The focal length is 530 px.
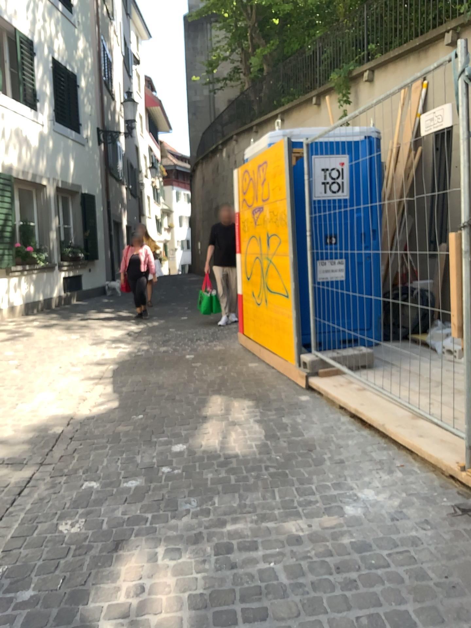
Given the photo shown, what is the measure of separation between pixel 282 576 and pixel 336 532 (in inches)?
15.3

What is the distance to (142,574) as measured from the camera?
2.12m

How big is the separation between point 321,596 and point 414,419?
5.05ft

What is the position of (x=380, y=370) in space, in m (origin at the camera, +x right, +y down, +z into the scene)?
(1.18, 0.48, 4.35)

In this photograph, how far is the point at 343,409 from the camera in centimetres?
391

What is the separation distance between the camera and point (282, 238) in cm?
488

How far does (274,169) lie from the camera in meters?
4.75

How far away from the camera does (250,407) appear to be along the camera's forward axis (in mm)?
4141

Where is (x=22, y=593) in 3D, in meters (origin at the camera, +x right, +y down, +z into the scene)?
(-0.83, 1.10, 2.06)

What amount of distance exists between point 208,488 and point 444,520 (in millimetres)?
1173

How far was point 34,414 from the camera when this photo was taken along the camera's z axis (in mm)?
4207

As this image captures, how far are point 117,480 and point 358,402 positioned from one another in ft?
5.70

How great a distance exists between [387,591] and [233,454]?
1457 millimetres

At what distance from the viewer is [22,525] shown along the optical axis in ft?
8.41

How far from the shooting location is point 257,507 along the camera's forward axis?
259 cm

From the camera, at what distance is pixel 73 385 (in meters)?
4.99

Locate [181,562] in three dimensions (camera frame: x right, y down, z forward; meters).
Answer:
(-0.23, 1.03, 2.19)
